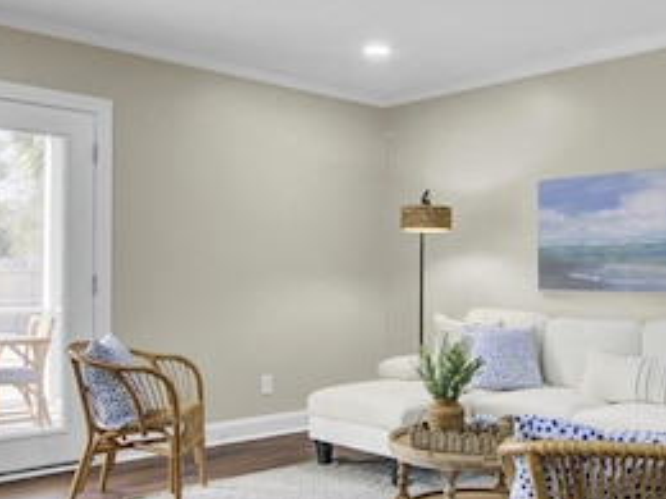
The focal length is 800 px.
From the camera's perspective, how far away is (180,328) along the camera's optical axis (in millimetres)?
5187

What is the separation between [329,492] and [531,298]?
2.00 meters

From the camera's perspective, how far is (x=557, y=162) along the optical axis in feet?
16.6

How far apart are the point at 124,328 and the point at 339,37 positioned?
2164 mm

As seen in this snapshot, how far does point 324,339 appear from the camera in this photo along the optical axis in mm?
5903

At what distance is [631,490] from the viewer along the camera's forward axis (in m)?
1.64

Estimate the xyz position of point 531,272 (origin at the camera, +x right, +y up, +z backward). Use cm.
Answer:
(134, -16, -520)

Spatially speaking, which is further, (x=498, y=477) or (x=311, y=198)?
(x=311, y=198)

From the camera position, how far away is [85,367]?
12.5ft

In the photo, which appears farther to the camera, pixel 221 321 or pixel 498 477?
pixel 221 321

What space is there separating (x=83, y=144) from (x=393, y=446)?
265cm

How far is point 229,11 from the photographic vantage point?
14.6 feet

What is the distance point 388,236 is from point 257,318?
1.32m

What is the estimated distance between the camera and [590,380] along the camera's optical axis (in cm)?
427

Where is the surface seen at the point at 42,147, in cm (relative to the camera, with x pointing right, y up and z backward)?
(-160, 56, -471)

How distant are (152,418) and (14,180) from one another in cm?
164

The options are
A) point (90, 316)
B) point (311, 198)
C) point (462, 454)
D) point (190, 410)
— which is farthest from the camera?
point (311, 198)

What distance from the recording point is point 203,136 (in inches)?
210

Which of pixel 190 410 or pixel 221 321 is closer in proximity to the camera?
pixel 190 410

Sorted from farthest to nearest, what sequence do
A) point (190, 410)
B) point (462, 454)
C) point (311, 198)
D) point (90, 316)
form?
point (311, 198)
point (90, 316)
point (190, 410)
point (462, 454)

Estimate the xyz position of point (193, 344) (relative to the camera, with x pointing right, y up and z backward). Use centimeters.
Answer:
(-88, -62, -524)

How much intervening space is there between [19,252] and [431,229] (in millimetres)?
2458

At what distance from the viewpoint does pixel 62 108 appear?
4.75 meters
